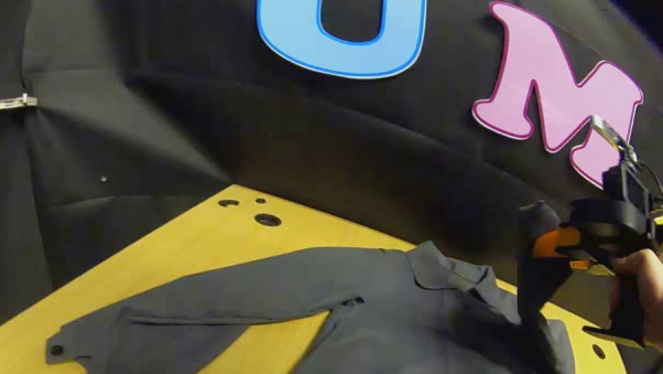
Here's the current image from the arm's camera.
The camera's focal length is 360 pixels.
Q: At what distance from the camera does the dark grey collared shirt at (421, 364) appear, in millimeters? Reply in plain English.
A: The dark grey collared shirt at (421, 364) is at a depth of 386 mm.
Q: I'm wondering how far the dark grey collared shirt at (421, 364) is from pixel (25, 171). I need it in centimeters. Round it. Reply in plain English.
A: The Euclidean distance from pixel (25, 171) to the dark grey collared shirt at (421, 364) measures 80 cm.
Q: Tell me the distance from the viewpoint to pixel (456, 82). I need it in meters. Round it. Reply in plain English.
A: The estimated depth of pixel (456, 82) from the camera is 0.58 m.
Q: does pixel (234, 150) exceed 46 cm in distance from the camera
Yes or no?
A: yes
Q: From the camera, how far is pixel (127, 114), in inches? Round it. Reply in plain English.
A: Pixel (127, 114) sits 27 in from the camera.
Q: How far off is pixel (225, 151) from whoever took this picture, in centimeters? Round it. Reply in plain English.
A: From where the picture was taken, pixel (225, 151) is about 77 cm away.
